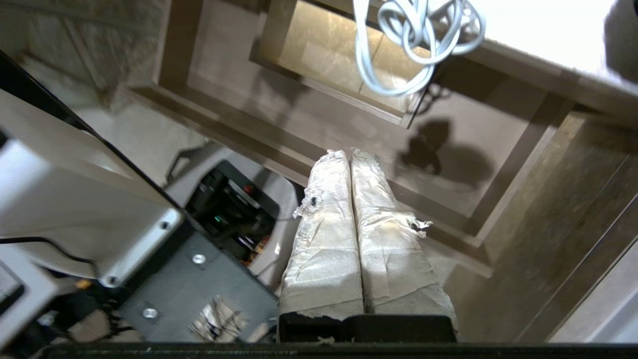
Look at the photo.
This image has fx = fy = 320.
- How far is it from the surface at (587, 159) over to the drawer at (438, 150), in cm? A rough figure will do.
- 30cm.
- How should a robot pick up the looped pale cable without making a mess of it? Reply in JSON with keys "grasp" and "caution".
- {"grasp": "close gently around several of the loops at once", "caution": "lift slowly so the cable doesn't snag or pull on anything it may be attached to"}
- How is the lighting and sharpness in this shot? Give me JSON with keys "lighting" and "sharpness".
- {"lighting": "uneven, with a bright patch at the top right, dim areas elsewhere and dark shadows in the drawer", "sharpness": "fairly soft, with blurry areas toward the left side"}
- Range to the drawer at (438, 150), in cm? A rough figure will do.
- 81cm.
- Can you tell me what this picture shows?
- A gripper with two fingers wrapped in worn, pale tape points toward an open wooden drawer, with a coiled light-coloured cable above it and some grey and white equipment on the left.
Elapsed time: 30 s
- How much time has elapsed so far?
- 30 seconds
